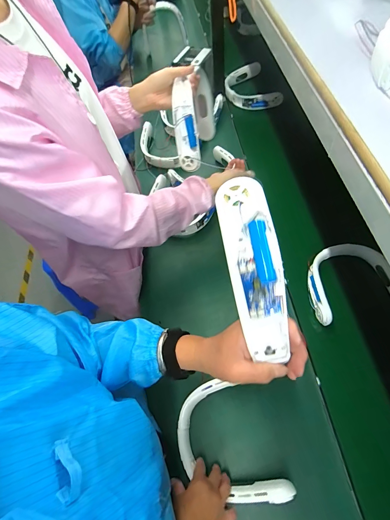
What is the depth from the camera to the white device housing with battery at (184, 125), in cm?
65.3
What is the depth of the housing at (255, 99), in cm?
115.4
